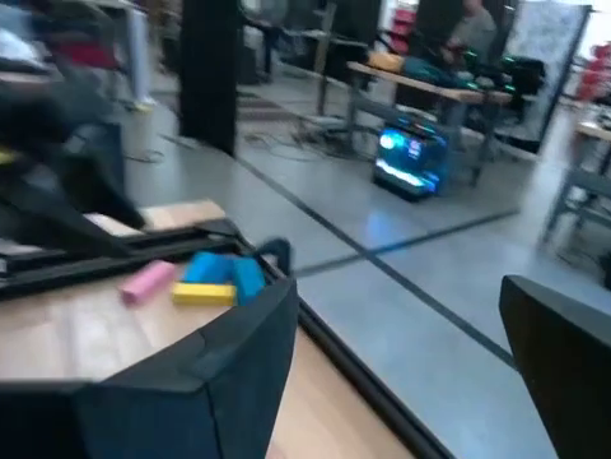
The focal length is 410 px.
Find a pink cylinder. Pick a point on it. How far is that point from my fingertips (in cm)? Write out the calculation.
Where the fingertips would meet: pixel (395, 296), depth ≈ 10.9 cm
Pink cylinder: pixel (148, 281), depth ≈ 52.3 cm
Forward = object depth - fingertip depth = 52.3 - 10.9 = 41.4 cm
Right of the fingertips ≈ -27.5 cm
Down from the fingertips ≈ 5.1 cm
Distance = sqrt(forward^2 + right^2 + down^2) = sqrt(41.4^2 + (-27.5)^2 + 5.1^2) = 50.0 cm
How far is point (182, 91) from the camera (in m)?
3.38
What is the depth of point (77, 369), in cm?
40.7
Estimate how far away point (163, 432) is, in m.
0.05
